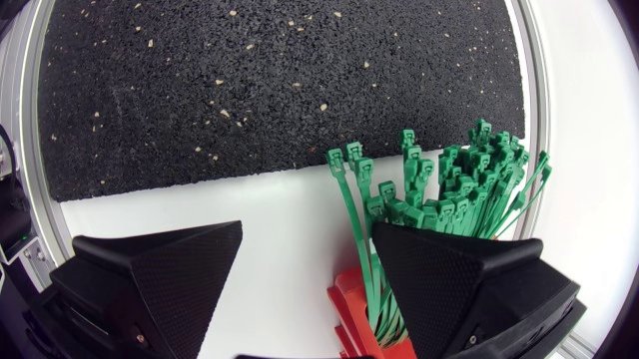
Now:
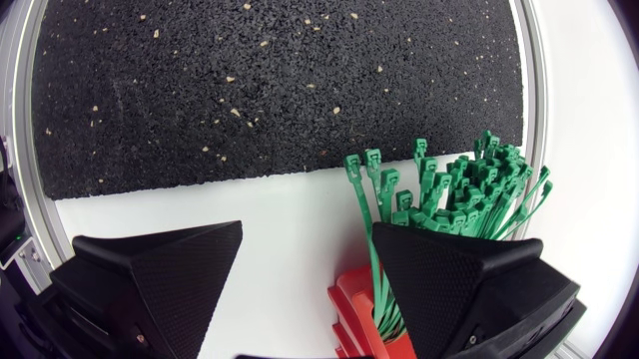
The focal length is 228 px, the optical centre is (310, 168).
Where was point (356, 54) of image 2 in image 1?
[341, 51]
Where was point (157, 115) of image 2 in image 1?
[153, 118]
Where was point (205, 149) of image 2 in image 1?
[197, 149]
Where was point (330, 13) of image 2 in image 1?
[314, 13]
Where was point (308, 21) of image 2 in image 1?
[291, 23]
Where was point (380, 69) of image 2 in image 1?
[367, 64]
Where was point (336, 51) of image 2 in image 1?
[321, 49]
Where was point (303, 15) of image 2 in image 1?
[286, 17]
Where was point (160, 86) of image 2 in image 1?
[155, 91]
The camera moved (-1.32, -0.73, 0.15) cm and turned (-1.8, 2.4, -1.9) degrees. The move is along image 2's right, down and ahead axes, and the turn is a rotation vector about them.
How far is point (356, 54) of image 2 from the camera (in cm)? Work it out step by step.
In image 1: (341, 51)
Lens distortion: too large to triangulate
Depth by eye ≈ 13.9 cm
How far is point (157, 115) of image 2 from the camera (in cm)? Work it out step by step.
In image 1: (153, 118)
Lens distortion: too large to triangulate
Depth by eye ≈ 11.3 cm
